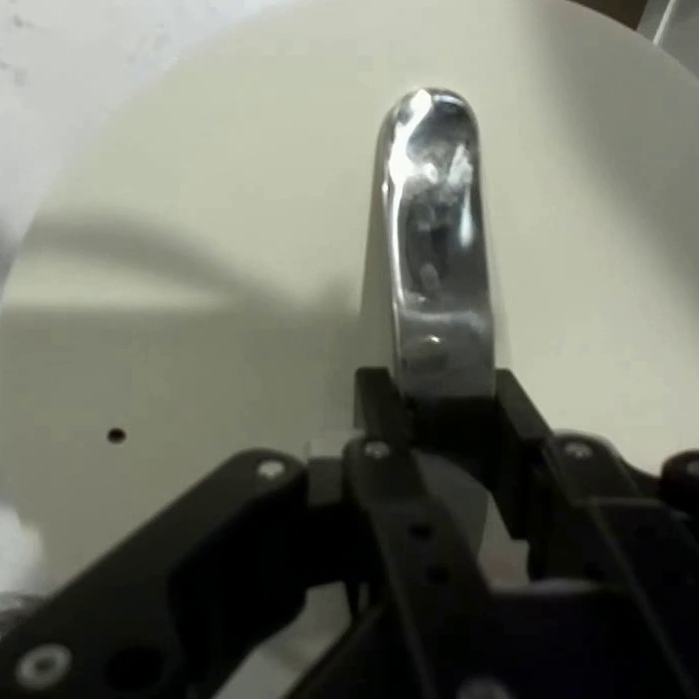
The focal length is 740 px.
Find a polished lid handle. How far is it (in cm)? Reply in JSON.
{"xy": [439, 226], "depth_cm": 15.3}
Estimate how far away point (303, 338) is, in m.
0.17
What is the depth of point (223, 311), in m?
0.17
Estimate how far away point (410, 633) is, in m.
0.08
